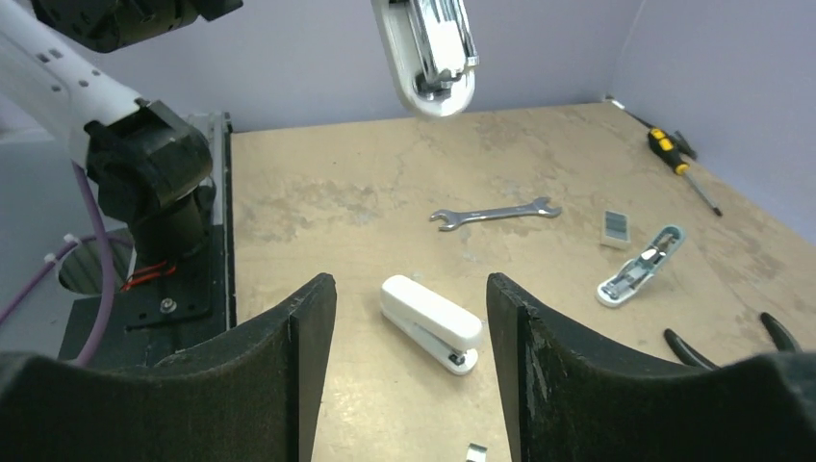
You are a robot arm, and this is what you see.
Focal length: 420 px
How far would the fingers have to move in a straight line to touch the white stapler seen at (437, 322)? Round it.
Something like 20 cm.
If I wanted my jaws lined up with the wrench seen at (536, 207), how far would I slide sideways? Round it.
16 cm right or so.
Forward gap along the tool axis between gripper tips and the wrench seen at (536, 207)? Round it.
The wrench seen at (536, 207): 29 cm.
